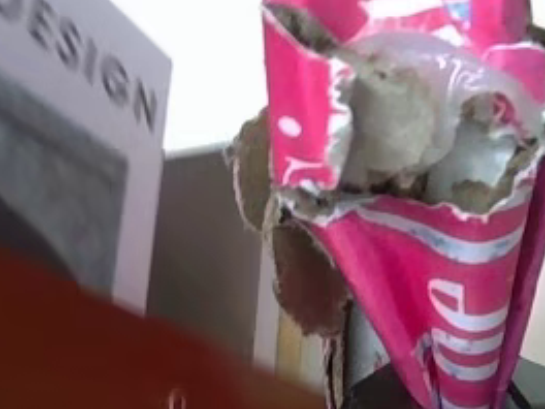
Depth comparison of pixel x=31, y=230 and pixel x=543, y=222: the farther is pixel x=31, y=230.
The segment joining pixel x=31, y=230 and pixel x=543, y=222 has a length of 12.8 cm.
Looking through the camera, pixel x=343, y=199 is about 7.0 cm away.
